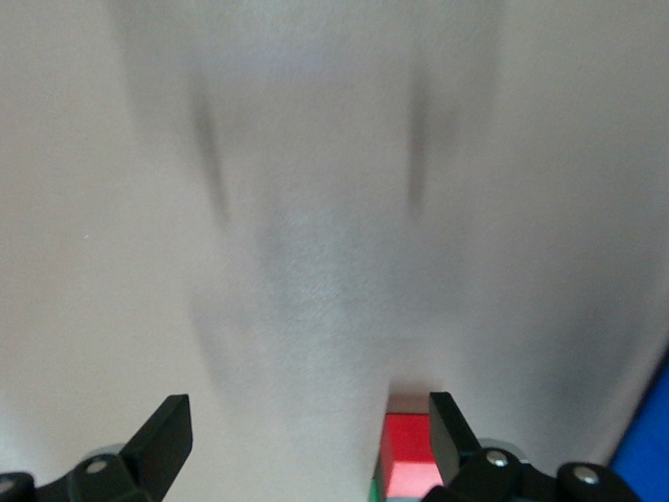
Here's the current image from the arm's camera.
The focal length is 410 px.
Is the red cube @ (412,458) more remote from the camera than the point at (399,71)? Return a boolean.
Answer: True
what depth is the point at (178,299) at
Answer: 223 millimeters
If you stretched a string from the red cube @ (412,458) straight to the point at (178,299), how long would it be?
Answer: 163 millimeters
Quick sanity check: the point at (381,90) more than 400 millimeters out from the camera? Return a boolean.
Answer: False
